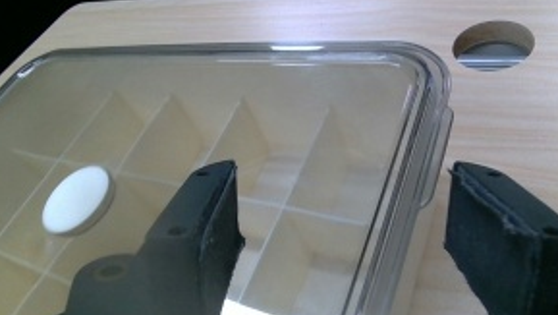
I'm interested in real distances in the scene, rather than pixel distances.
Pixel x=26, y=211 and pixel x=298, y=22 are 24.9cm apart.
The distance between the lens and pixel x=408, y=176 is 14.3cm.
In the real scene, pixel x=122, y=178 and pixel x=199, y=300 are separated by 18.7cm, point to point.
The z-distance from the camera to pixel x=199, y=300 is 7.2cm.
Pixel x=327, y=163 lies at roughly 21.9cm from the camera.
